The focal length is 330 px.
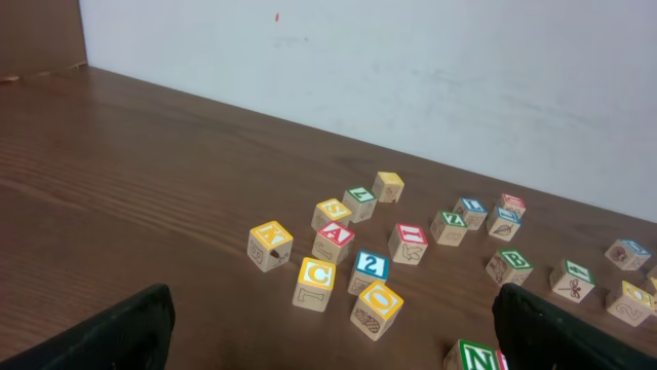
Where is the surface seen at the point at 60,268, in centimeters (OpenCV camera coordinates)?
(-21.6, 6.6, 26.3)

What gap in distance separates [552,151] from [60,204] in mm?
708

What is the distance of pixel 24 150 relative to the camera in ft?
1.230

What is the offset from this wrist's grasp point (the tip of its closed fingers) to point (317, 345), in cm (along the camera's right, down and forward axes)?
(-0.9, 9.1, 16.4)

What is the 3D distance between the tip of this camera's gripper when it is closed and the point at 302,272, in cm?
19.0

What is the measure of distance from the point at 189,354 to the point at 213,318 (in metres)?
0.032

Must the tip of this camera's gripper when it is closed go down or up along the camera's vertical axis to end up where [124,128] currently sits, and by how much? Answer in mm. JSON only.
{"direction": "up", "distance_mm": 113}

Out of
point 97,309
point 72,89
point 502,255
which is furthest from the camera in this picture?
point 72,89

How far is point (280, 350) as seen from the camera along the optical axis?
250 millimetres

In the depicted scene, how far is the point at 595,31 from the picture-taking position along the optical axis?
1.591 feet

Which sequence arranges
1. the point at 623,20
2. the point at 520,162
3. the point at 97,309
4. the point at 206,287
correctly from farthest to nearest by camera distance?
1. the point at 520,162
2. the point at 623,20
3. the point at 206,287
4. the point at 97,309

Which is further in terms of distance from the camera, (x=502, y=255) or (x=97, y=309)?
(x=502, y=255)

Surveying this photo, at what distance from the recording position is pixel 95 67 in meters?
0.626

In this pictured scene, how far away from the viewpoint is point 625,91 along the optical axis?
1.702 ft

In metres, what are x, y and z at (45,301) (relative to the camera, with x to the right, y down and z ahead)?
(-0.207, 0.084, 0.239)

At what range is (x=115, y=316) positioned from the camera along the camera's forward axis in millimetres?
73

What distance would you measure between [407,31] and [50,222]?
51.5 centimetres

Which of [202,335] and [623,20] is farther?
[623,20]

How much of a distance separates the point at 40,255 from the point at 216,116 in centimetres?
34.5

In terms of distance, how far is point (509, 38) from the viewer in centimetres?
50.5

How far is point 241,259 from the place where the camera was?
0.315 metres

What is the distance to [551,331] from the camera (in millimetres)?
72

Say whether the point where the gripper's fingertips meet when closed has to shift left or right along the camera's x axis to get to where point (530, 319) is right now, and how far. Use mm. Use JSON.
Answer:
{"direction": "right", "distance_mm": 49}

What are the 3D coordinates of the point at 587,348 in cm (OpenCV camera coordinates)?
(4.8, 3.1, 6.2)

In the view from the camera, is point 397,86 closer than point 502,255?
No

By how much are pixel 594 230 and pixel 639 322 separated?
0.213m

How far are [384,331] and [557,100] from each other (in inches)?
19.39
